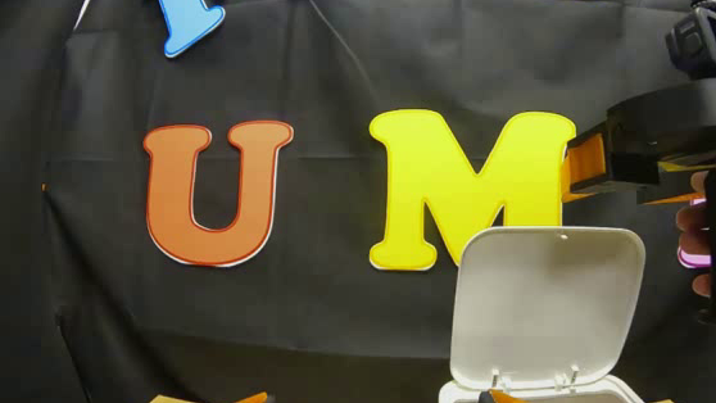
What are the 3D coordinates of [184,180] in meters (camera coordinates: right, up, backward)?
(-0.306, 0.046, -0.676)

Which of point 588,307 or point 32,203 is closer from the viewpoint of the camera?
point 588,307

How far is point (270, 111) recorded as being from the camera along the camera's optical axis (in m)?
0.67

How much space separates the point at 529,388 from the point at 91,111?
0.89 meters

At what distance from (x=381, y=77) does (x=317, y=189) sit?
0.776 feet

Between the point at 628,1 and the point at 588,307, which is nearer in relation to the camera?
the point at 588,307

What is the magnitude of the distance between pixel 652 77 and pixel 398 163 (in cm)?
52.1

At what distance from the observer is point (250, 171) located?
0.67m

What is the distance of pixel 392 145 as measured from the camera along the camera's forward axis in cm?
65.1

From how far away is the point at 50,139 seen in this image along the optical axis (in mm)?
681

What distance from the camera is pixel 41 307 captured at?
0.63 meters

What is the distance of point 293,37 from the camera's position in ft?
2.20

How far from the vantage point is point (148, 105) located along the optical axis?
683 millimetres

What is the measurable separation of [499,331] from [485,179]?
346 millimetres

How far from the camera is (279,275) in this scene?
26.33 inches

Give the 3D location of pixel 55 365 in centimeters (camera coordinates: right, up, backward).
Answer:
(-65.2, -37.0, -62.7)

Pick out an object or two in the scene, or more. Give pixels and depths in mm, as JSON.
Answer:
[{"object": "white bin", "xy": [549, 306], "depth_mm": 340}]
